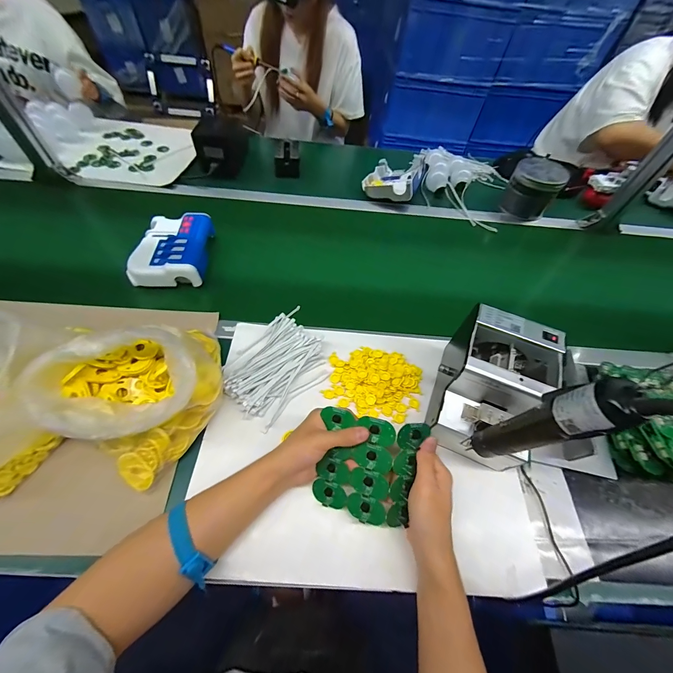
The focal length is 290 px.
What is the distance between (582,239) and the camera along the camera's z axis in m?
0.817

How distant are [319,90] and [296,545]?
1.321 metres

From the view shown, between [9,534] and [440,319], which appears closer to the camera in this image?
[9,534]

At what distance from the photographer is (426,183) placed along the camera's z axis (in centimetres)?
86.3

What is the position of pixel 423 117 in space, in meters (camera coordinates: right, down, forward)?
(0.496, -1.243, 1.672)

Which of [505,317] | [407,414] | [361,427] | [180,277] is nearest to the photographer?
[361,427]

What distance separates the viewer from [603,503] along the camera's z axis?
437 mm

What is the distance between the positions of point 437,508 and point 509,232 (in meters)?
0.885

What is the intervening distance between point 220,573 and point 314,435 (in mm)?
191

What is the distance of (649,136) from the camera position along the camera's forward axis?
744mm

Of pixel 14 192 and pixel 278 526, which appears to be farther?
pixel 14 192

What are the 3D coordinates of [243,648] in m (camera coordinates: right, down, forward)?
(-0.126, 0.424, 0.400)

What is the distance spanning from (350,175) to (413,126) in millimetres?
752

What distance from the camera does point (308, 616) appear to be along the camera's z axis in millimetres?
428

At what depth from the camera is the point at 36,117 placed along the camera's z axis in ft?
2.806

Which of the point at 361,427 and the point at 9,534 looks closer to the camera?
the point at 361,427

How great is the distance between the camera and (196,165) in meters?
0.833

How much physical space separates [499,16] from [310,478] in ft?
6.715

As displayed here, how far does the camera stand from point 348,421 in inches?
15.27

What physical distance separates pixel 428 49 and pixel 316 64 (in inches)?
33.75

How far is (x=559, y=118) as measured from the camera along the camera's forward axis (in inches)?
41.13

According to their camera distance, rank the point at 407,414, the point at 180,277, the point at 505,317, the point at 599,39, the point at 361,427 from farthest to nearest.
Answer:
1. the point at 599,39
2. the point at 180,277
3. the point at 407,414
4. the point at 505,317
5. the point at 361,427

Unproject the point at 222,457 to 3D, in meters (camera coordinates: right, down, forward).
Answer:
(-0.168, 0.179, 0.433)
